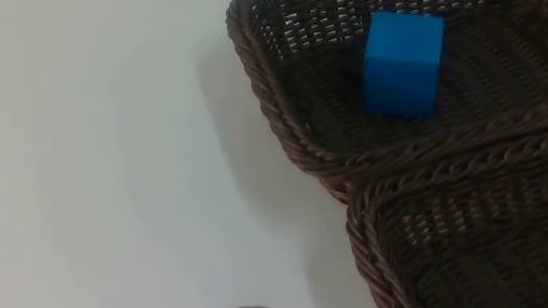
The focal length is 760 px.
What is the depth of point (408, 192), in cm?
44.2
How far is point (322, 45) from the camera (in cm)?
58.1
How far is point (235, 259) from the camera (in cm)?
47.6
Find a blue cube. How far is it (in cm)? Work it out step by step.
Pixel: (403, 48)
Opposite edges: (396, 115), (406, 15)
Size in the image = sqrt((406 - 396)^2 + (115 - 15)^2) = 100 px
Actual size ≈ 6.9 cm
Distance = focal length * actual size / size in the image = 760 * 6.9 / 100 = 52.4 cm
